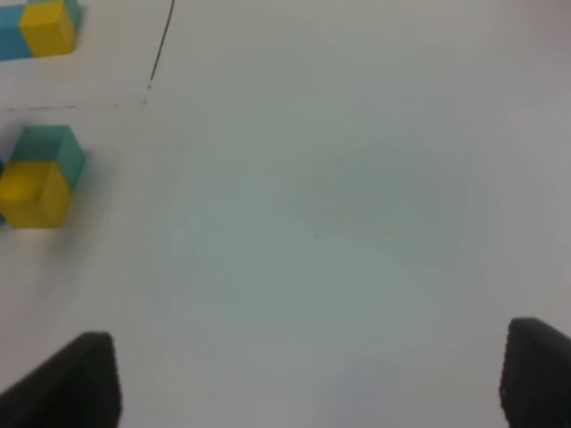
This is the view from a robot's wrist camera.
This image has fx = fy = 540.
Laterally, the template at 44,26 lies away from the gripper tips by 20.3 cm to the left.
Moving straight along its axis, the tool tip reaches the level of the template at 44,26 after 38.3 cm.
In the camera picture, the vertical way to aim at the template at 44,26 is up.
